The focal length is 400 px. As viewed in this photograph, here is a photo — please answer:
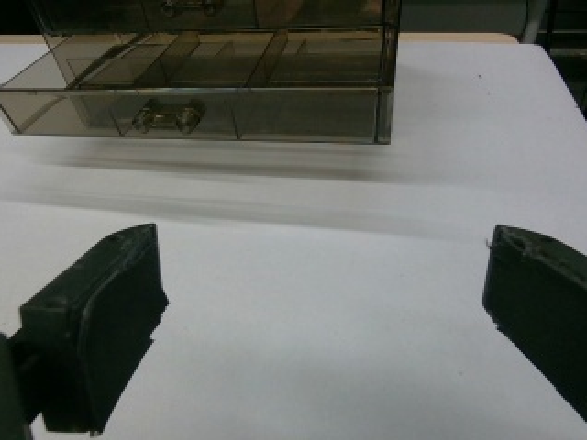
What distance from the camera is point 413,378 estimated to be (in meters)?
0.144

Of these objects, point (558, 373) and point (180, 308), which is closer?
point (558, 373)

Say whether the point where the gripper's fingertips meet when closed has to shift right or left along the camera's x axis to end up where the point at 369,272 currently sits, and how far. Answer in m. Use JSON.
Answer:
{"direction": "right", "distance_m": 0.028}

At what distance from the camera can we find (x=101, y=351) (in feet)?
0.214

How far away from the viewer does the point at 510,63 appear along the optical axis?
0.345 metres

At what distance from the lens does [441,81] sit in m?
0.329

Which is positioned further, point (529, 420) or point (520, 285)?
point (529, 420)

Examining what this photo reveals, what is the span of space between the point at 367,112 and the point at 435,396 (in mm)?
128

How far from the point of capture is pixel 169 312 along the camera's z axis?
0.174m

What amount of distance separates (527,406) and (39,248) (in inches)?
9.20

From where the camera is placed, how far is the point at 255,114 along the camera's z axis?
0.203 meters

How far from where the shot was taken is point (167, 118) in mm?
207

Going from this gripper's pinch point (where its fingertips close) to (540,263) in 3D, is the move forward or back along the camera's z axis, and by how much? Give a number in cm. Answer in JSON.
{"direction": "back", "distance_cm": 3.6}

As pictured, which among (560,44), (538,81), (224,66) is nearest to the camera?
(224,66)

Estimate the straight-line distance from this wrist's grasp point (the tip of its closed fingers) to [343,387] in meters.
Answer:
0.062

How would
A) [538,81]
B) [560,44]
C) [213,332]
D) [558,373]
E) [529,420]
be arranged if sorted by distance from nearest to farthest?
[558,373], [529,420], [213,332], [538,81], [560,44]

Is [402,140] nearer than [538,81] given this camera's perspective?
Yes

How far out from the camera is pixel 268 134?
21.0 centimetres

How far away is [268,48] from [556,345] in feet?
0.746

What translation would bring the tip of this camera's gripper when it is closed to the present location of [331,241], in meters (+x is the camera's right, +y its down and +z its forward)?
(0.012, 0.002, 0.087)

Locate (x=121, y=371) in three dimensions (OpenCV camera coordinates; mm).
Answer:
(-31, 28, 72)

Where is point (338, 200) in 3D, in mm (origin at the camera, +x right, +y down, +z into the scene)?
(25, -11, 223)

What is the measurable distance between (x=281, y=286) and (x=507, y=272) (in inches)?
4.28

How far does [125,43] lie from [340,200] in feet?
0.594

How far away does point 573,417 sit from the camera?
13.1 cm

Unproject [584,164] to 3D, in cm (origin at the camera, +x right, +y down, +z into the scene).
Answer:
(16.7, -3.2, 23.0)

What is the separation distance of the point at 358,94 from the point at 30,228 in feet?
0.642
